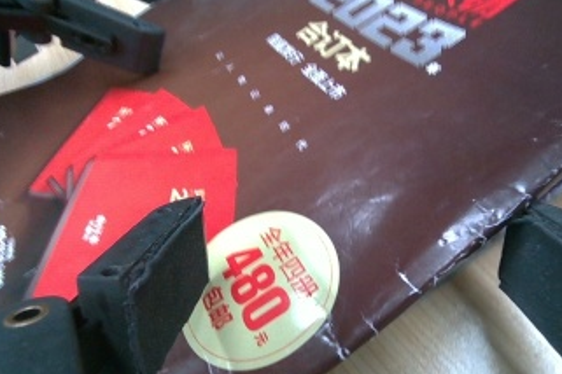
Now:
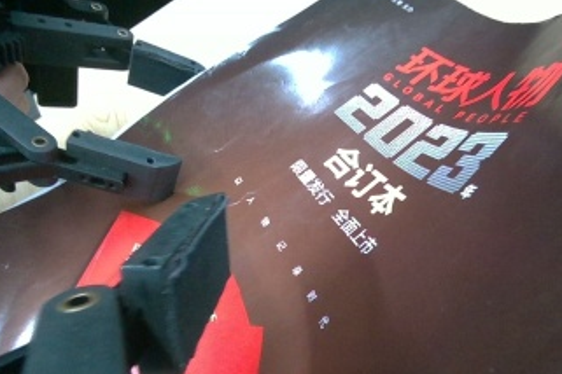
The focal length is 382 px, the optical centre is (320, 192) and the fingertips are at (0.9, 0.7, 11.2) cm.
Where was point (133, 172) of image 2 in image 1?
[121, 34]
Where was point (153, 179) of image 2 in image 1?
[139, 45]
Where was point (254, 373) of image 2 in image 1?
[230, 180]
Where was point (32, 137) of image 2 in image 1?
out of view
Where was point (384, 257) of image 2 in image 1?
[351, 100]
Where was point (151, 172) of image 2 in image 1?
[137, 37]
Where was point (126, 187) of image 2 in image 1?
[115, 52]
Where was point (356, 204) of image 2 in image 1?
[324, 60]
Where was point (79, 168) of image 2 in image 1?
[70, 24]
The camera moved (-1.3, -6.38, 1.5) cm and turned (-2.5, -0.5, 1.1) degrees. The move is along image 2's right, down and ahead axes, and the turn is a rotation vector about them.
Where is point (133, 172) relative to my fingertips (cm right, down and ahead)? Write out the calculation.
Match in image 1: (121, 34)
Lens distortion: small
With the camera's turn undone = (121, 34) rotated by (2.5, 0.5, -1.1) degrees = (118, 19)
Shift in y = 19 - 172 = -153 px
Pixels from centre = 19 - 192 = -173 px
Depth = (focal length × move down - pixels from centre × move ahead) / shift = (382 × (-6.38) - (-173) × 1.5) / (-153) = (-2437.16 - (-259.5)) / (-153) = -2177.66 / (-153) = 14.2 cm
Right of the camera = (x - centre x) × depth / focal length = (133 - 320) × 14.2 / 382 = -7.0 cm
Down from the camera = (y - centre y) × depth / focal length = (172 - 192) × 14.2 / 382 = -0.7 cm
Offset = (right, down, depth) - fingertips = (-7.0, -0.7, 14.2) - (0.9, 0.7, 11.2) = (-7.9, -1.4, 3.0) cm
Between the fingers? no
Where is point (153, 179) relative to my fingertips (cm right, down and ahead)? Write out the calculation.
Match in image 1: (139, 45)
Lens distortion: small
With the camera's turn undone = (139, 45) rotated by (2.5, 0.5, -1.1) degrees = (137, 30)
Shift in y = 30 - 179 = -149 px
Pixels from centre = 30 - 192 = -162 px
Depth = (focal length × move down - pixels from centre × move ahead) / shift = (382 × (-6.38) - (-162) × 1.5) / (-149) = (-2437.16 - (-243)) / (-149) = -2194.16 / (-149) = 14.7 cm
Right of the camera = (x - centre x) × depth / focal length = (153 - 320) × 14.7 / 382 = -6.4 cm
Down from the camera = (y - centre y) × depth / focal length = (179 - 192) × 14.7 / 382 = -0.5 cm
Offset = (right, down, depth) - fingertips = (-6.4, -0.5, 14.7) - (0.9, 0.7, 11.2) = (-7.3, -1.2, 3.5) cm
Between the fingers? no
